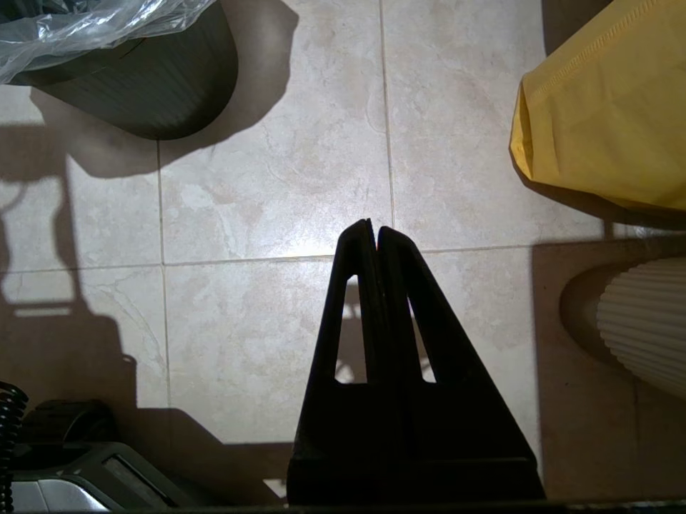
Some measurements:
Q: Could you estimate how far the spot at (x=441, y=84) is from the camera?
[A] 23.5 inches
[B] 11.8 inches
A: [A]
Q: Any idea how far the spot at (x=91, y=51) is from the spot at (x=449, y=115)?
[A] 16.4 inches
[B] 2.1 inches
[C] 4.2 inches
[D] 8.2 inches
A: [A]
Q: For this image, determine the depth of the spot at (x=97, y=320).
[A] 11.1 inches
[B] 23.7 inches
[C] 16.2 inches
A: [B]
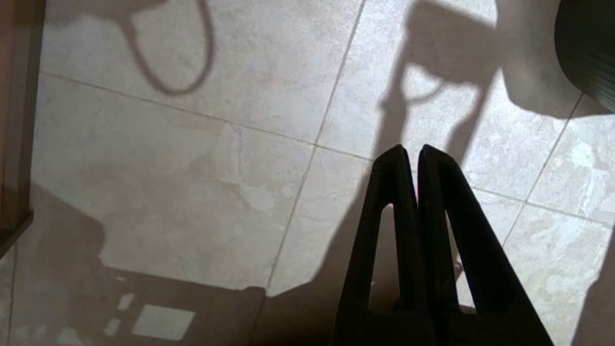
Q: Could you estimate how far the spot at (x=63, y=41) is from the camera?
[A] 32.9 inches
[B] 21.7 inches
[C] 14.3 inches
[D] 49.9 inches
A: [B]
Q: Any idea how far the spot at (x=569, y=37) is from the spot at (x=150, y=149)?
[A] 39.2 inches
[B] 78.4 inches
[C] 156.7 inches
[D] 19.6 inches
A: [D]
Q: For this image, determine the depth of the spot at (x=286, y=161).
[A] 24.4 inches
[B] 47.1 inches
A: [A]
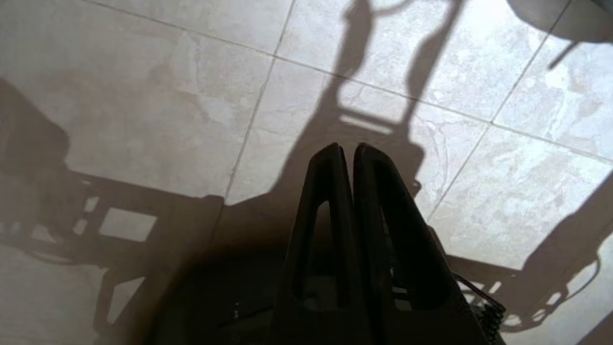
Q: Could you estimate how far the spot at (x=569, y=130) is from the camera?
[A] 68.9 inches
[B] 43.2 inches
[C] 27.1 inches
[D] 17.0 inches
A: [C]
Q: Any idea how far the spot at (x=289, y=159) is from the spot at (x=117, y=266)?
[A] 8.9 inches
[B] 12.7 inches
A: [B]
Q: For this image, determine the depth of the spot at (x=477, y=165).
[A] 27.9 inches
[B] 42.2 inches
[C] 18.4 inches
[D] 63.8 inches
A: [A]
